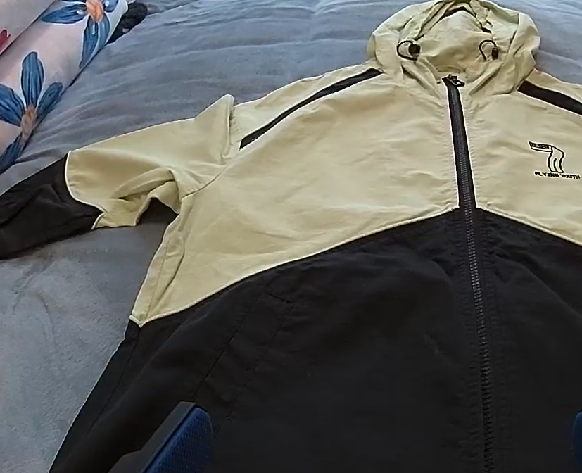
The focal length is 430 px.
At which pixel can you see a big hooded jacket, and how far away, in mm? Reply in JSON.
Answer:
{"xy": [390, 245], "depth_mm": 345}

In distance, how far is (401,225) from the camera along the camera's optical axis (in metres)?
0.36

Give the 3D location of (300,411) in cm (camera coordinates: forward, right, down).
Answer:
(25.8, 0.3, 10.9)

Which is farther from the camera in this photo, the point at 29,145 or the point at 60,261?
the point at 29,145

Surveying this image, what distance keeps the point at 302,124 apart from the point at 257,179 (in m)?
0.09

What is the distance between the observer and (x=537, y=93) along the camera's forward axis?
1.546ft

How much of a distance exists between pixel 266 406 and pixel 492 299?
178 millimetres

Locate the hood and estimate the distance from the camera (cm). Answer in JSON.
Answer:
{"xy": [454, 34], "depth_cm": 55.5}

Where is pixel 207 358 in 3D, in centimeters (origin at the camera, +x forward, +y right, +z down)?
(29.4, -6.1, 8.3)

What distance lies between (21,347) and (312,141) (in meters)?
0.37

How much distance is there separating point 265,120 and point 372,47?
0.19 metres

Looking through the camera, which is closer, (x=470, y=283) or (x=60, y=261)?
(x=470, y=283)

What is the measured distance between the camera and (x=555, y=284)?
28.5 centimetres

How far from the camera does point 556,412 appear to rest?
21.5 centimetres

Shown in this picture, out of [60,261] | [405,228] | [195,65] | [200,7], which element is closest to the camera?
[405,228]

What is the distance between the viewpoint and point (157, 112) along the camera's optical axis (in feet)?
2.02

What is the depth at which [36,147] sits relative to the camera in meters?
0.67

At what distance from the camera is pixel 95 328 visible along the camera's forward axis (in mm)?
356

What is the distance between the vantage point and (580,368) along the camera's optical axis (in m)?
0.23
